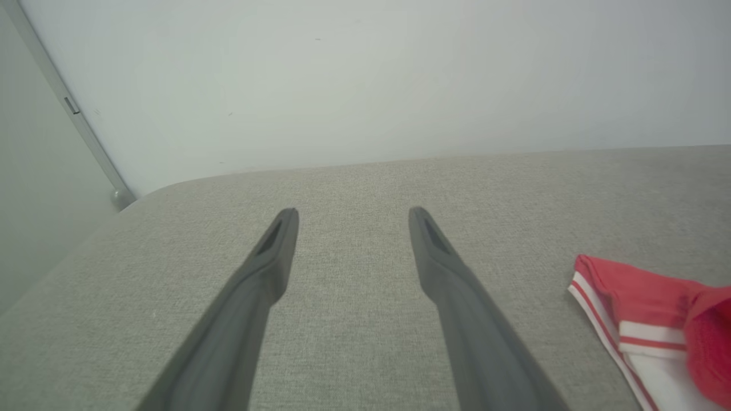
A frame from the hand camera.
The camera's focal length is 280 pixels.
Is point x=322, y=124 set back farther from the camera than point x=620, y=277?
yes
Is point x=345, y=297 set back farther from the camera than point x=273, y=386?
yes
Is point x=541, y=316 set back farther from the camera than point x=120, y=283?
no
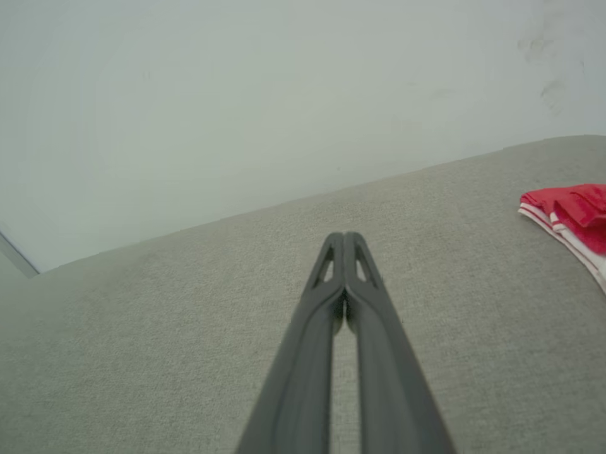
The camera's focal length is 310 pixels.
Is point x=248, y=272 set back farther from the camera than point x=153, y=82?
no
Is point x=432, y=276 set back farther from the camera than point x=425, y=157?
no
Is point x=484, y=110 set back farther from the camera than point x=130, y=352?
yes
